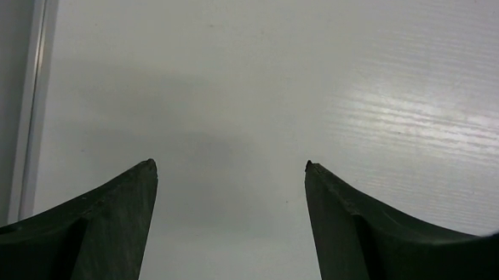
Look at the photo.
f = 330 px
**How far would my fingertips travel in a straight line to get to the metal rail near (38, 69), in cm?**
22.5

